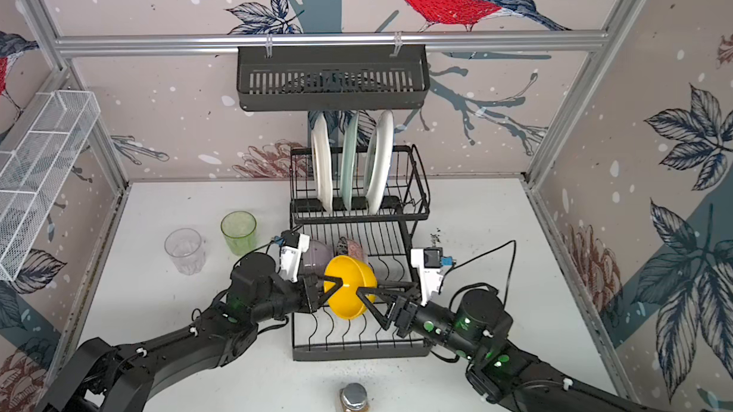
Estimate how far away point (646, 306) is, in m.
0.855
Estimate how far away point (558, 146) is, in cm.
115.9
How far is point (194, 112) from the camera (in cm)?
110.4
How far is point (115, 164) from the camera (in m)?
1.214
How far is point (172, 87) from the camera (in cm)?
106.4
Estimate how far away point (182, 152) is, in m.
1.208
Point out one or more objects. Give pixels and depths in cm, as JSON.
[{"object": "clear glass tumbler", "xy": [184, 246], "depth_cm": 104.9}, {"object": "white plate blue rim", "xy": [379, 167], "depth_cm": 77.0}, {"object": "white plate", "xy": [319, 138], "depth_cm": 78.7}, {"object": "pale green plate", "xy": [349, 149], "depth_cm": 77.7}, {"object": "spice jar silver lid", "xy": [353, 408], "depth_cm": 73.4}, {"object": "white wire mesh shelf", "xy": [44, 146], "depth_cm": 86.9}]
